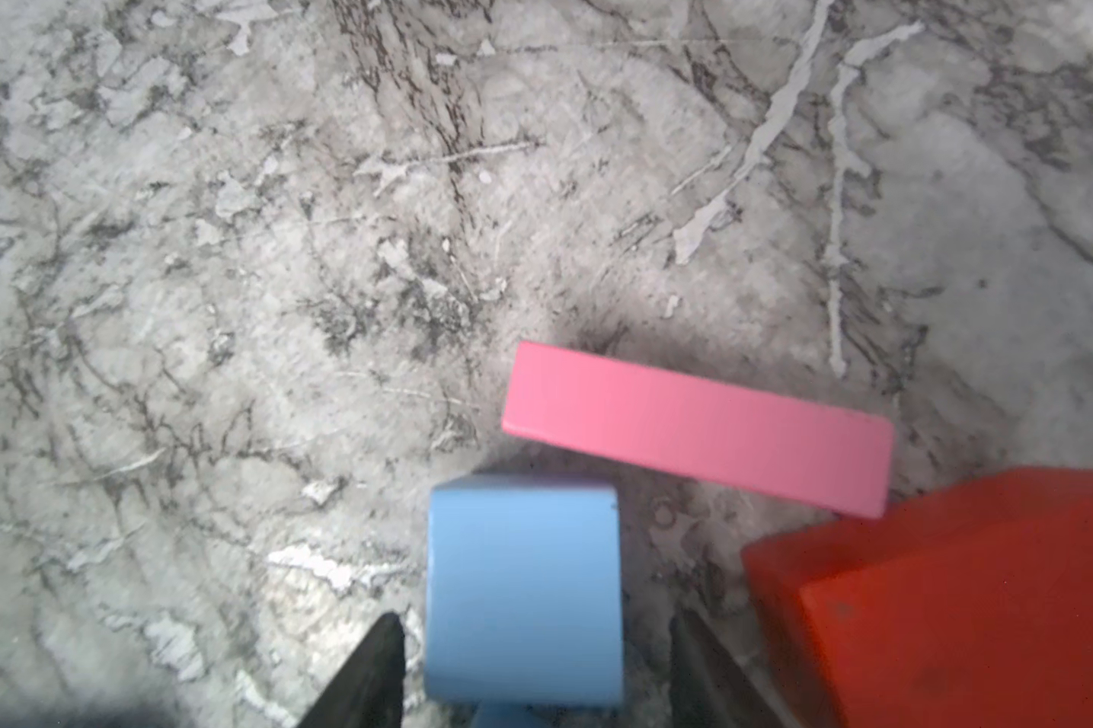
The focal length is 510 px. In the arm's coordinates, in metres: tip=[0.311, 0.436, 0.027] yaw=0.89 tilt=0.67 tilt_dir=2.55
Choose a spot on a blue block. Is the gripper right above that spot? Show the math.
Blue block: pixel (524, 560)
Spot straight below the gripper: (542, 646)
Error right in the image ≈ -0.002 m
Error up in the image ≈ 0.017 m
Image right, in the arm's axes = (cos(yaw), sin(yaw)) = (cos(0.89), sin(0.89)) = (0.629, 0.777)
Image up, in the arm's axes = (-sin(yaw), cos(yaw)) = (-0.777, 0.629)
Move = error right × image right + error up × image up = -0.002 × (0.629, 0.777) + 0.017 × (-0.777, 0.629) = (-0.014, 0.009) m
Goal = tip + move = (0.311, 0.436) + (-0.014, 0.009) = (0.297, 0.445) m
Distance to move = √((-0.014)² + 0.009²) = 0.017 m
Lined up (within 0.02 m)? 0.017 < 0.02, so yes
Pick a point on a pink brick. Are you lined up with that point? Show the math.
Pink brick: pixel (696, 427)
Spot straight below the gripper: (542, 646)
Error right in the image ≈ 0.026 m
Error up in the image ≈ 0.036 m
Image right, in the arm's axes = (cos(yaw), sin(yaw)) = (cos(0.89), sin(0.89)) = (0.629, 0.777)
Image up, in the arm's axes = (-sin(yaw), cos(yaw)) = (-0.777, 0.629)
Move = error right × image right + error up × image up = 0.026 × (0.629, 0.777) + 0.036 × (-0.777, 0.629) = (-0.012, 0.043) m
Goal = tip + move = (0.311, 0.436) + (-0.012, 0.043) = (0.299, 0.479) m
Distance to move = √((-0.012)² + 0.043²) = 0.045 m
Lined up (within 0.02 m)? 0.045 ≥ 0.02, so no
